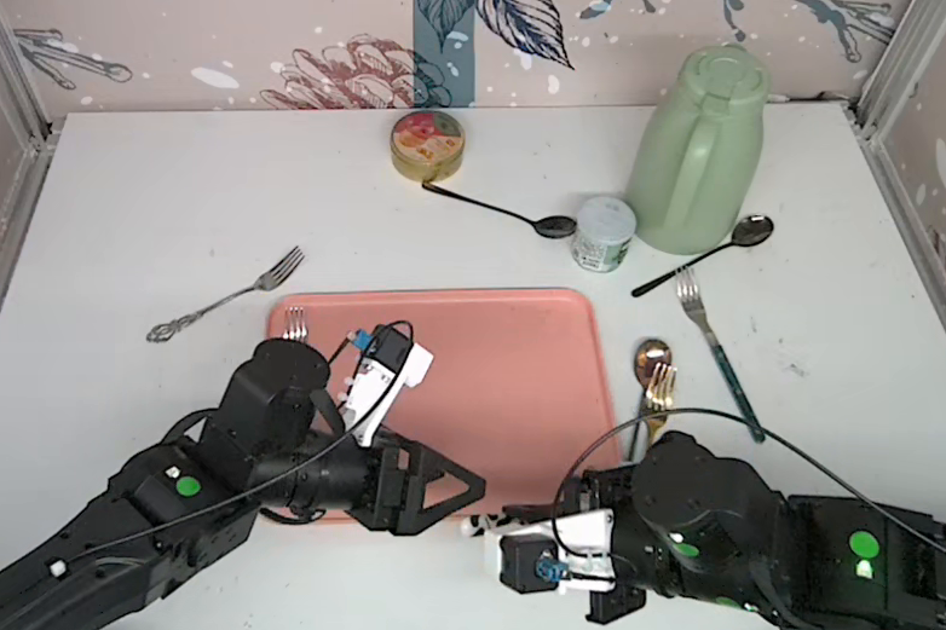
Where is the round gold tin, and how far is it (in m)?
(426, 148), 1.156 m
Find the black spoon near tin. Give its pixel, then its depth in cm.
(548, 225), 111.4 cm
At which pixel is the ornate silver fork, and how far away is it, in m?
(263, 284), 1.062 m
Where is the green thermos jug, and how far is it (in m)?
(696, 159), 0.919 m
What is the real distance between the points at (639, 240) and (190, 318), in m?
0.55
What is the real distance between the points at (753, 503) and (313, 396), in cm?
28.6
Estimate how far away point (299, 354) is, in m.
0.63
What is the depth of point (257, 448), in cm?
60.1
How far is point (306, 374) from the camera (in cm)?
61.4
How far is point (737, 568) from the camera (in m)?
0.54
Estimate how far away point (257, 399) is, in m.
0.59
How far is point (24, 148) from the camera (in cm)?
127.1
